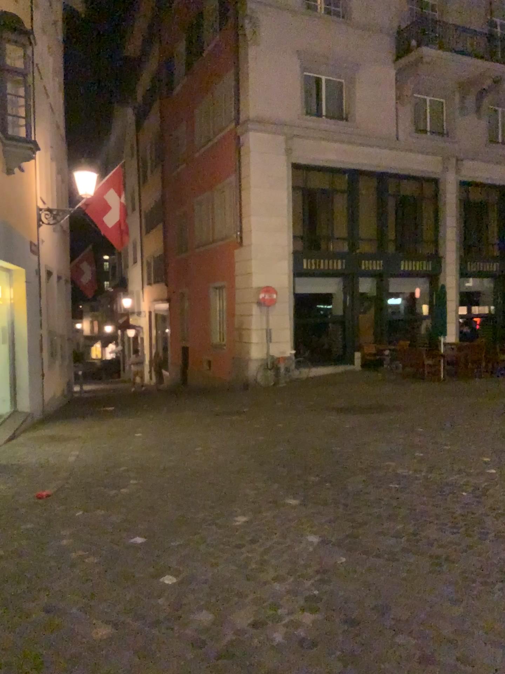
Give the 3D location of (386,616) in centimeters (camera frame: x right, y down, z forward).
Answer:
(68, 144, 283)

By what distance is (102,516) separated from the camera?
4.32 meters

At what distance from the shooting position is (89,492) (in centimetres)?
492

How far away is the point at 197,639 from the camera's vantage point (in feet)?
8.73

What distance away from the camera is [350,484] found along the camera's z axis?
4.97 meters

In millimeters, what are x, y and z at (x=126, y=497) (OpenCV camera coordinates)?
(-1061, 1422, 4766)

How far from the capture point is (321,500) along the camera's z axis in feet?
15.1

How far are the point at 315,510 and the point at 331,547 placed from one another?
70cm

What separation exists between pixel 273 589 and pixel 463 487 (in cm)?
237

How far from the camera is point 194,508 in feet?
14.7

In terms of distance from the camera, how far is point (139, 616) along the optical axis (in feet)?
9.45

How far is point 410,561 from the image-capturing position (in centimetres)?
343

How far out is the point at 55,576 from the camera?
3342mm

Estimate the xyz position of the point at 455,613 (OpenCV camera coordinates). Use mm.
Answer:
(1024, 1426, 2828)
